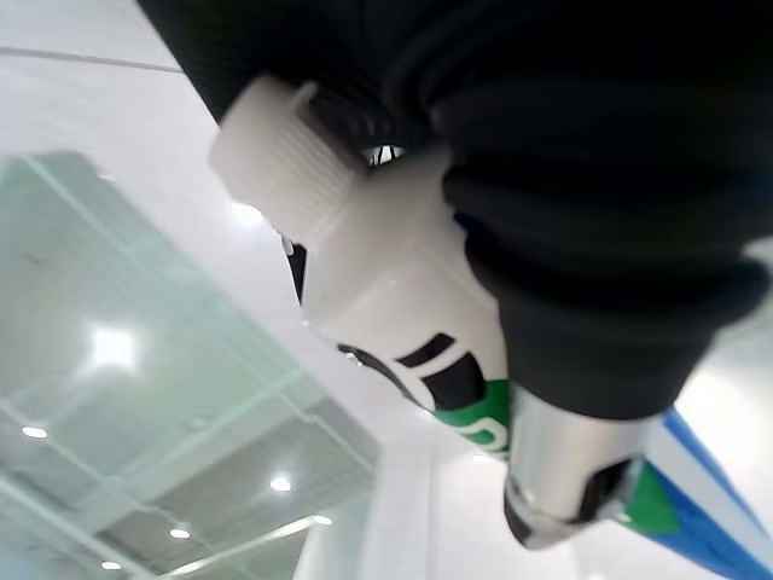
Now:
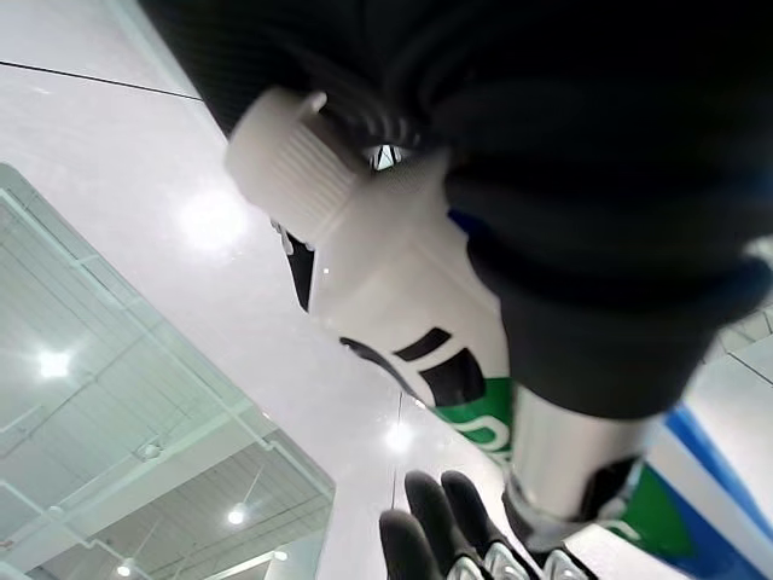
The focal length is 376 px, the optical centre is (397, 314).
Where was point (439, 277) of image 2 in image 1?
moved
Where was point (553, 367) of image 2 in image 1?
on the gripper
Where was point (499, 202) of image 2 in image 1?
on the gripper
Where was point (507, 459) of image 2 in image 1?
on the gripper
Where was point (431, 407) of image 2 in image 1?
on the gripper
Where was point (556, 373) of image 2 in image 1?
on the gripper
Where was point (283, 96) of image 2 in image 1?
on the gripper
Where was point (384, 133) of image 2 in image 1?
on the gripper
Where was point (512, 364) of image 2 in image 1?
on the gripper
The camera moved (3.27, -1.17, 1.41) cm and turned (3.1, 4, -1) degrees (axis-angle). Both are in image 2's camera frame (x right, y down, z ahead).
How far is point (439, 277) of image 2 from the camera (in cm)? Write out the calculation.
Match in image 1: it moved, so can't triangulate
Depth: about 6.5 cm
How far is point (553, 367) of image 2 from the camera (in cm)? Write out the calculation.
Match in image 1: it moves with the camera, so can't triangulate
Depth: about 6.4 cm
